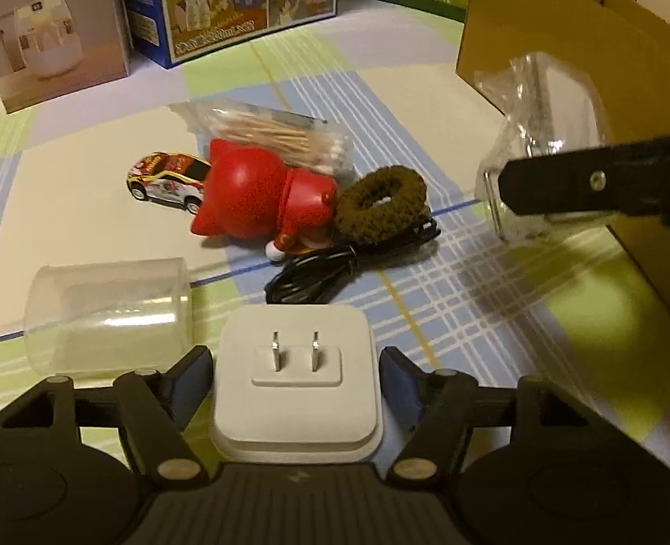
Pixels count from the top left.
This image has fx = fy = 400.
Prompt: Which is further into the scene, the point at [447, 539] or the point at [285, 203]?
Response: the point at [285, 203]

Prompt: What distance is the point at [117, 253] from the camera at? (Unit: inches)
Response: around 7.6 inches

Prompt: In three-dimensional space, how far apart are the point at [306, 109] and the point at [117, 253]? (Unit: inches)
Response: around 6.8 inches

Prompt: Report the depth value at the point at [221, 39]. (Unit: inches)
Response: around 13.0 inches

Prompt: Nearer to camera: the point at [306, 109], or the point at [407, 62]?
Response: the point at [306, 109]

